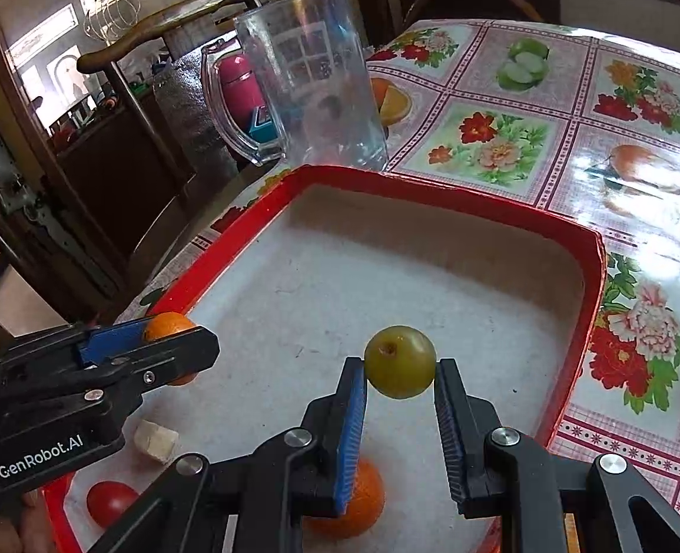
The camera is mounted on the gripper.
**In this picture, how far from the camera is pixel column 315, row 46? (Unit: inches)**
7.7 in.

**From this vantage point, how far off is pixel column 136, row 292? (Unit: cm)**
32.3 cm.

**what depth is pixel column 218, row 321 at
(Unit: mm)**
215 mm.

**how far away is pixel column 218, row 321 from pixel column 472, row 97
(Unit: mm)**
283 mm.

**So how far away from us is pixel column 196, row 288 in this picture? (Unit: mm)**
217 mm.

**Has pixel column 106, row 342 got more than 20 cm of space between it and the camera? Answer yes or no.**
No.

